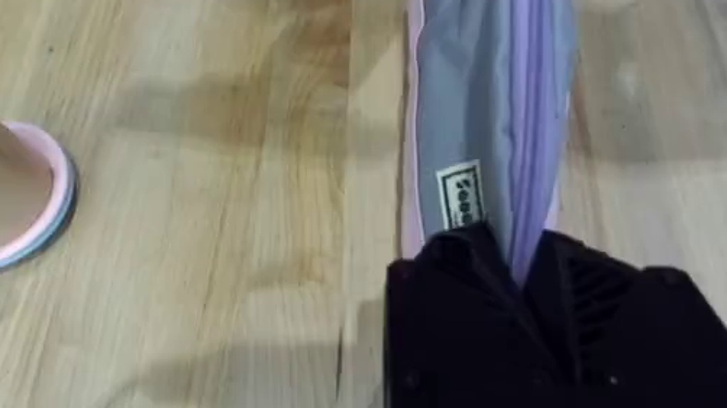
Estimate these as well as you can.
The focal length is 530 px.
pixel (x=358, y=313) vs pixel (x=52, y=52) nearer:
pixel (x=358, y=313)
closer: pixel (x=606, y=188) or pixel (x=162, y=5):
pixel (x=606, y=188)
camera-to-pixel (x=180, y=65) distance:
0.31 m
pixel (x=162, y=5) → pixel (x=720, y=209) length:
0.34 m
pixel (x=658, y=110) depth:
0.30 m
pixel (x=720, y=209) depth value:
0.28 m
